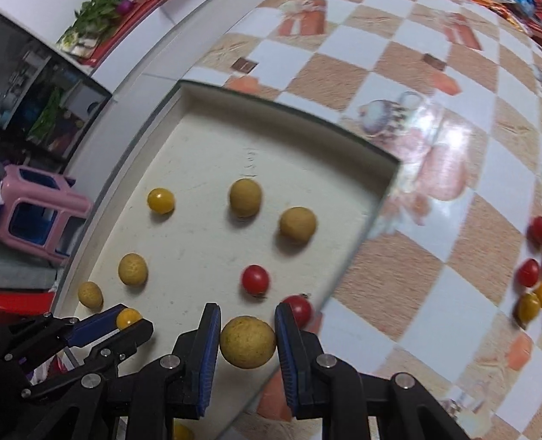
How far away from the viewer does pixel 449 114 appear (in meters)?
0.18

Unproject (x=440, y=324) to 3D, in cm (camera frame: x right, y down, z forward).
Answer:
(12.2, 6.9, 14.8)

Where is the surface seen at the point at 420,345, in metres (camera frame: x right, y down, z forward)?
(0.108, 0.084, 0.148)

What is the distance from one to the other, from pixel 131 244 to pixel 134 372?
0.12 meters

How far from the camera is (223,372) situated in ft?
0.57

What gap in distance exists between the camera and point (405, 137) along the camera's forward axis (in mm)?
190

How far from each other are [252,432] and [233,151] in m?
0.23

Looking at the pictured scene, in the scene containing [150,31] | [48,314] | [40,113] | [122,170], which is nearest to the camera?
[48,314]

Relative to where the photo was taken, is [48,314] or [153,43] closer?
[48,314]

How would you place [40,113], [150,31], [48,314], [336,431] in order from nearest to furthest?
1. [336,431]
2. [48,314]
3. [40,113]
4. [150,31]

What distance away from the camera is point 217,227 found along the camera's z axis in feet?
0.66

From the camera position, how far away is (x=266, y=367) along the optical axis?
0.17 meters

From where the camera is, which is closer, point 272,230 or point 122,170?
point 272,230

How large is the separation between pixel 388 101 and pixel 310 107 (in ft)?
0.23

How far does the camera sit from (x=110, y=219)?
8.95 inches

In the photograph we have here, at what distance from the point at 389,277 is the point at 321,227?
0.06 meters

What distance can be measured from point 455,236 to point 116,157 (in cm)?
129.5

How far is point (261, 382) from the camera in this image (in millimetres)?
165

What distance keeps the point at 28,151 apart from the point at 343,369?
1.58m

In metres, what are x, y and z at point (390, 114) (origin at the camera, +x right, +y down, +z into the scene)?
(0.104, -0.092, 0.198)

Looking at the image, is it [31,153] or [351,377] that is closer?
[351,377]

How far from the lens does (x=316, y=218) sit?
17.3 centimetres

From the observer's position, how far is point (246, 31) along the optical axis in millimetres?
263
